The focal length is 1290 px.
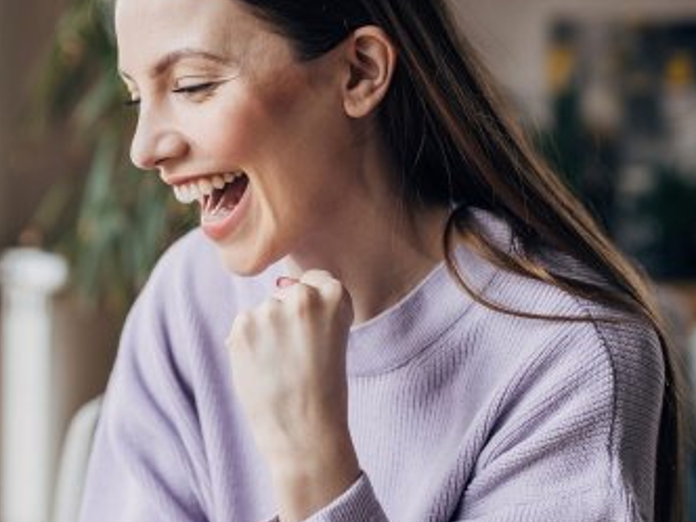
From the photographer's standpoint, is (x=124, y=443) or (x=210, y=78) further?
(x=124, y=443)

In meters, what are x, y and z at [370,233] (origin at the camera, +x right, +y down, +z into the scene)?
(0.02, -0.02, 1.18)

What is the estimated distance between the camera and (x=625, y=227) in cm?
527

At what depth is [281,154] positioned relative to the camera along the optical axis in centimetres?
106

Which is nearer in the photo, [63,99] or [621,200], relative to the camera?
[63,99]

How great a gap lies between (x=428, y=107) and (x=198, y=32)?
9.2 inches

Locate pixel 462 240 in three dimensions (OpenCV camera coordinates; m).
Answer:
(0.10, -0.02, 1.17)

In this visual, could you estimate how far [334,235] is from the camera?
1.16m

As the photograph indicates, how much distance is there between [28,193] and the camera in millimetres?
3892

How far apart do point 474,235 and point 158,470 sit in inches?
15.1

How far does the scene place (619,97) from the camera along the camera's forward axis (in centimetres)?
534

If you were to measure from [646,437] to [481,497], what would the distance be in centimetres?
15

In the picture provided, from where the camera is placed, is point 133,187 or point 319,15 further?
point 133,187

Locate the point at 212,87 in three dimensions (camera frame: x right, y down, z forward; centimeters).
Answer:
(-11, -14, 102)

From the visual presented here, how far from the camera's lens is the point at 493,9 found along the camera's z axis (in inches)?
208

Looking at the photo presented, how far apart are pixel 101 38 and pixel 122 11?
2041 millimetres

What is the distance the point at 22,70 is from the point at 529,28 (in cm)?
235

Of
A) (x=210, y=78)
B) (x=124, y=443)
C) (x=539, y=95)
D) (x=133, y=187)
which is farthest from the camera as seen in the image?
(x=539, y=95)

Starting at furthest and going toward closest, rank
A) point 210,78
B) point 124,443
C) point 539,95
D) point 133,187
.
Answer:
point 539,95, point 133,187, point 124,443, point 210,78

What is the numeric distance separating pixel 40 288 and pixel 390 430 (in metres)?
2.11

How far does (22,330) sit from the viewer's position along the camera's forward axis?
312 cm

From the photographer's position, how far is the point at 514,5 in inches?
208

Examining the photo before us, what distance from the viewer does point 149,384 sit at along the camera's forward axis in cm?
127
